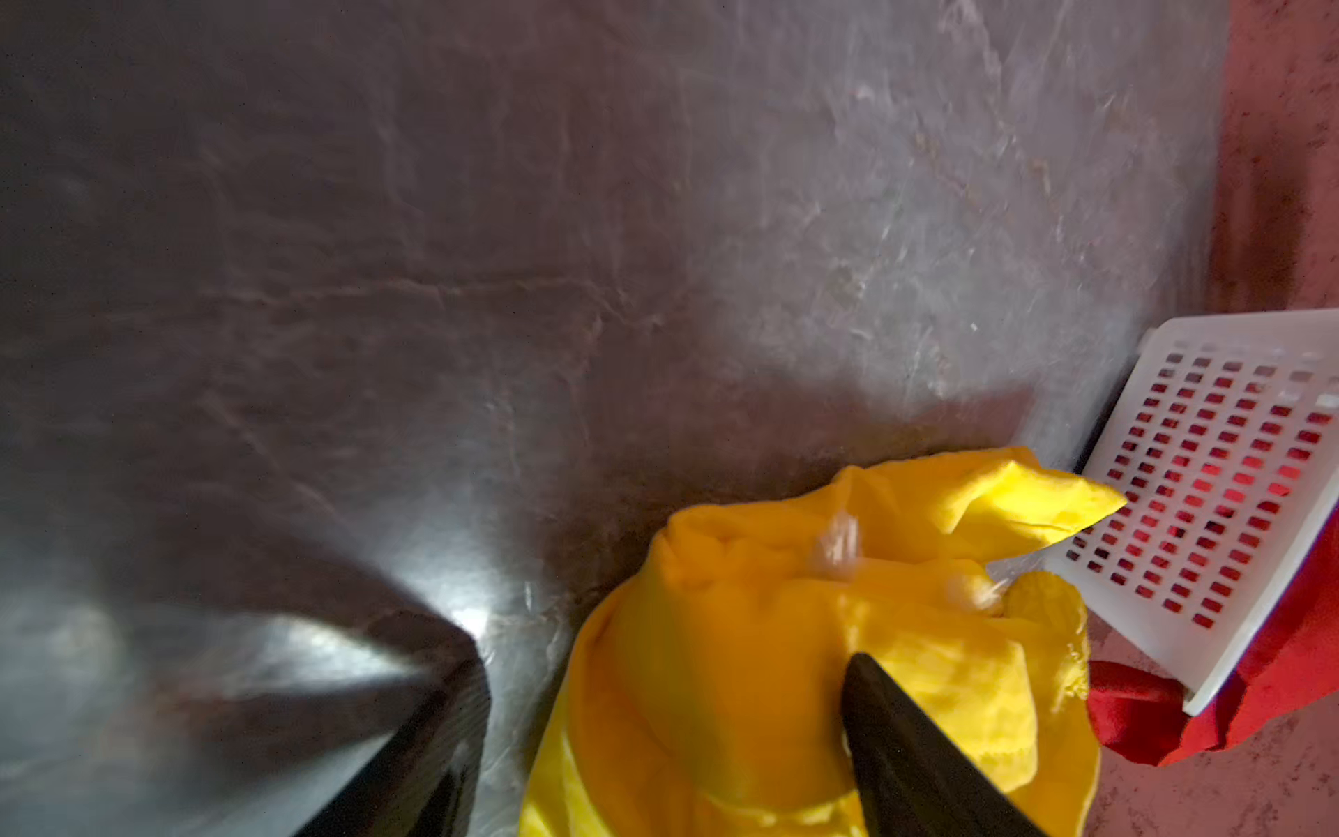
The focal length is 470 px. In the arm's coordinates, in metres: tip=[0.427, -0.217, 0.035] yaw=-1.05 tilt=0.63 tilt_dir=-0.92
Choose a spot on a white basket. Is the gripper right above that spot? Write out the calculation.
White basket: at (1215, 448)
Spot straight below the gripper: (600, 610)
Error right in the picture ≈ 0.401 m
Error up in the picture ≈ -0.049 m, ignoring height (the point only appears above the landing spot because of the viewpoint)
Picture right, in the arm's axes = (cos(yaw), sin(yaw)) = (cos(-1.05), sin(-1.05)) = (0.498, -0.867)
Picture up, in the arm's axes = (-sin(yaw), cos(yaw)) = (0.867, 0.498)
Move = error right × picture right + error up × picture up = 0.401 × (0.498, -0.867) + (-0.049) × (0.867, 0.498) = (0.157, -0.372) m
Goal = tip + move = (0.427, -0.217) + (0.157, -0.372) = (0.584, -0.589) m
Distance to move = √(0.157² + (-0.372)²) = 0.404 m
Lined up (within 0.02 m)? 0.404 ≥ 0.02, so no
